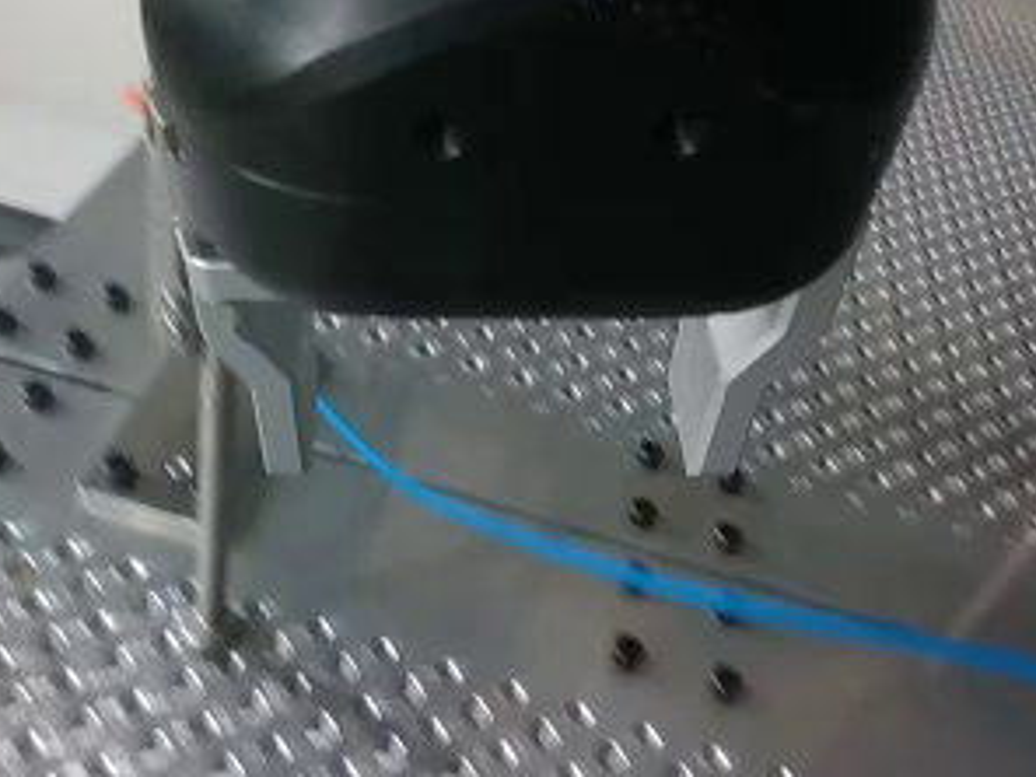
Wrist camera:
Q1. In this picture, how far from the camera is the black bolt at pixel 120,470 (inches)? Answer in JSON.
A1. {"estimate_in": 13.4}

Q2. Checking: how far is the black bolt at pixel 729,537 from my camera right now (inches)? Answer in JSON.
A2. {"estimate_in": 14.5}

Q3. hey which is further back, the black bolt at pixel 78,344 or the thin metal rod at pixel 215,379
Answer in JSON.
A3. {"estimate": "black bolt"}

